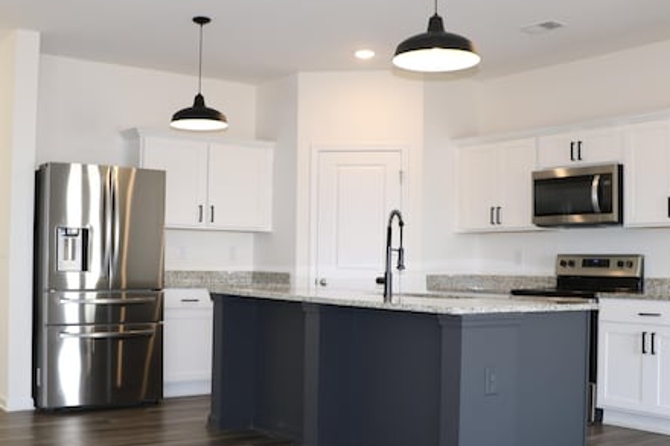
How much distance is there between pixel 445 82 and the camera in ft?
24.4

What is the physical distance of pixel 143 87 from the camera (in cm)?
739

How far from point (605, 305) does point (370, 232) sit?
2.18 m

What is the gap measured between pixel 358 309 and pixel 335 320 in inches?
5.9

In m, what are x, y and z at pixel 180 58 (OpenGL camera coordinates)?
(-1.30, 1.38, -6.98)

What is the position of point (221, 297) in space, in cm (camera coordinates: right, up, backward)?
(-74, -49, -543)

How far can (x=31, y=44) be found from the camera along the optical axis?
6239 millimetres

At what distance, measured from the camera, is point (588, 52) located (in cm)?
662

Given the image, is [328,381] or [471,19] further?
[471,19]

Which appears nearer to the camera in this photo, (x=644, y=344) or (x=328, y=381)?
(x=328, y=381)

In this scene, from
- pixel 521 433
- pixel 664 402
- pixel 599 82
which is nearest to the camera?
pixel 521 433

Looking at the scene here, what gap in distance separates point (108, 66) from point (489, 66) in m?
3.29

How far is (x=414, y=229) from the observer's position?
287 inches

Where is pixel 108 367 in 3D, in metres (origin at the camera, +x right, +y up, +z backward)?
(-1.72, -1.10, -6.27)

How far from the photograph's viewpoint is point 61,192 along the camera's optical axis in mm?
6143

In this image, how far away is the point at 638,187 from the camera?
20.1 feet

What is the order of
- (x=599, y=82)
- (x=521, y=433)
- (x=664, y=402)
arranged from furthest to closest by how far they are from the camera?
1. (x=599, y=82)
2. (x=664, y=402)
3. (x=521, y=433)

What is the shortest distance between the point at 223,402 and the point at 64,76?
3.29 m

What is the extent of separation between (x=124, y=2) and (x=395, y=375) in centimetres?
306

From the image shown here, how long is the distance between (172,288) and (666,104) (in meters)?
4.19

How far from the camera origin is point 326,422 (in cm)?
455

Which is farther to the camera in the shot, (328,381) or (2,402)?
(2,402)

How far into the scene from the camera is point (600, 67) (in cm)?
671
